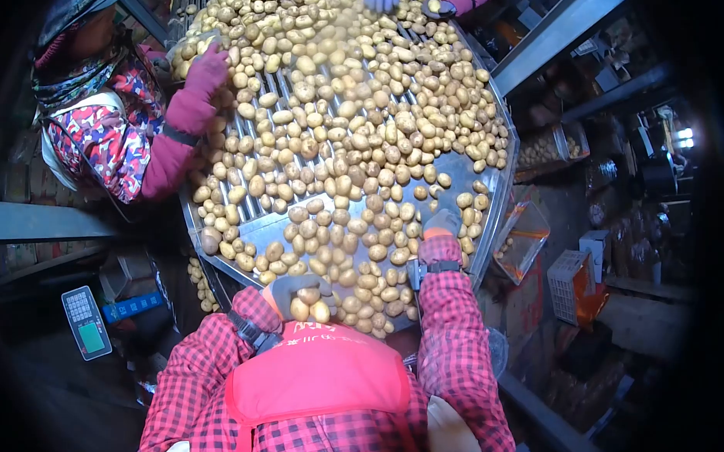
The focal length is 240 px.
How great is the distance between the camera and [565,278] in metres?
1.22

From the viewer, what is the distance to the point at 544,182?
1.37 metres

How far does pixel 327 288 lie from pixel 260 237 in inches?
10.49

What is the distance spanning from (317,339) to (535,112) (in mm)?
2213

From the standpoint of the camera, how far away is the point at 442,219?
1.702 feet

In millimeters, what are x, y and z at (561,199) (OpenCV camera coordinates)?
(1570, -198, 1364)

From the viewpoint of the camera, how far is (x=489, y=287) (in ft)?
4.45

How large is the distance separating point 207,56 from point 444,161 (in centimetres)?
65.4

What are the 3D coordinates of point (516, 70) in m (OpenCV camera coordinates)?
(0.495, -0.477, 0.507)

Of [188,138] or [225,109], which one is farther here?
[225,109]

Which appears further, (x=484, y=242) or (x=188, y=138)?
(x=484, y=242)

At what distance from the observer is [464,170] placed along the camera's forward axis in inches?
25.75

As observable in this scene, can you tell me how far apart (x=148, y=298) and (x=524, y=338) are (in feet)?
7.63

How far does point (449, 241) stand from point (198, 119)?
575mm

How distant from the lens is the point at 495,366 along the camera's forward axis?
1.07m

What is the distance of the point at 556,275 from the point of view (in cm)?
130.1

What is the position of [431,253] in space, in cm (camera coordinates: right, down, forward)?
(14.8, 5.8, 49.0)

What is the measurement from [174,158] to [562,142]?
57.86 inches

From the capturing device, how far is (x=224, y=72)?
0.37 metres

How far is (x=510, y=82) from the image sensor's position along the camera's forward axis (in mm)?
553
